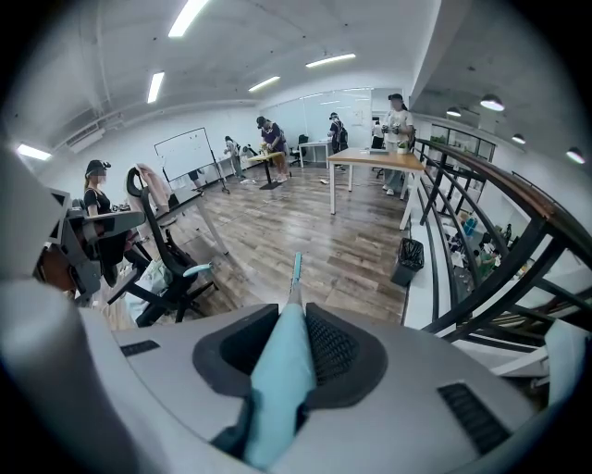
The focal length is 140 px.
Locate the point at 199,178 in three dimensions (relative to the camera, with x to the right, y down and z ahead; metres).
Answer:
(-3.246, -1.975, 4.094)

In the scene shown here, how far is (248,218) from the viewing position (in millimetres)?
2147

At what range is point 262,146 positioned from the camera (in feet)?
8.09

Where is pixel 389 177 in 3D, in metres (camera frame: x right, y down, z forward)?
(1.649, -0.997, 2.016)

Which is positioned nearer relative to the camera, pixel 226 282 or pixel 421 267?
pixel 421 267

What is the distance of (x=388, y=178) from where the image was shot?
6.712ft

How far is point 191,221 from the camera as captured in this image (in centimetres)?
249.8

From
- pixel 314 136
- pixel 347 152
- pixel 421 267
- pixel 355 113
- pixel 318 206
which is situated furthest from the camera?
pixel 314 136

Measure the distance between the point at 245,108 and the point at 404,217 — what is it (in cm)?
683.3

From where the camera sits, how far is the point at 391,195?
2110 mm

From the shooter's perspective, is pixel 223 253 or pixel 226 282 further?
pixel 223 253

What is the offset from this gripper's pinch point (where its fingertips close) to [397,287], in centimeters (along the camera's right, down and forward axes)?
(84.9, 36.9, 83.8)

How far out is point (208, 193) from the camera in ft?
12.95

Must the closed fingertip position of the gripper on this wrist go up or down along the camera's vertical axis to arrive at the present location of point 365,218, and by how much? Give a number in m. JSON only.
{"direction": "up", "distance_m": 0.269}

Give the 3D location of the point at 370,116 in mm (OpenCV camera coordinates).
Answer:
(2241, -3478, 3025)

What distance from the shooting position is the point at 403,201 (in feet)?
6.29

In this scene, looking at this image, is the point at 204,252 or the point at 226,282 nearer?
the point at 226,282

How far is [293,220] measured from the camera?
190.1cm

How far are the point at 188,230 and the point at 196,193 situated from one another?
1567 millimetres

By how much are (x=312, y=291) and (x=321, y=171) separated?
11.524 ft

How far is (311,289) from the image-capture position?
3.568ft

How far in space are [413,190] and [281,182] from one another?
9.193ft

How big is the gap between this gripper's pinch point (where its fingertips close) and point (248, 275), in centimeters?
129.8

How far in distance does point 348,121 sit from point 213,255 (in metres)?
5.02

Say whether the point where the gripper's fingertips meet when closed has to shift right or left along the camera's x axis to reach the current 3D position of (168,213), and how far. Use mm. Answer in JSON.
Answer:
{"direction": "left", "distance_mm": 1018}

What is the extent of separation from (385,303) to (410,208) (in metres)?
1.05

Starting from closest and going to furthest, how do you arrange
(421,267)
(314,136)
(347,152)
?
1. (421,267)
2. (347,152)
3. (314,136)
